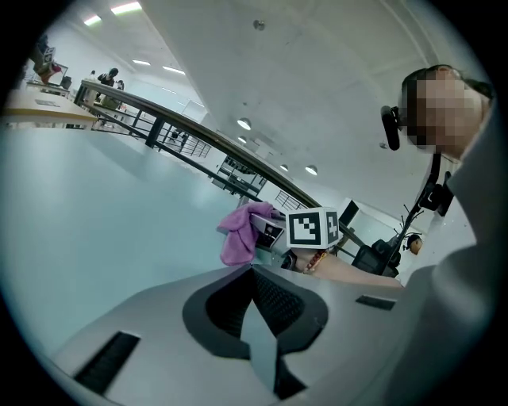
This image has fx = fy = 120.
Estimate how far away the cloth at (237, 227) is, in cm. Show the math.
Real size ≈ 10.1 cm
Edge pixels: (223, 219), (256, 239)
Apparent size = √((256 - 223)² + (239 - 219)²) = 39 px
Depth = focal length × real size / apparent size = 120 × 10.1 / 39 = 31.1 cm
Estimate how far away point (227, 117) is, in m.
4.912
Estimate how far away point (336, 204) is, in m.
4.496
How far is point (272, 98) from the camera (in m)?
2.955
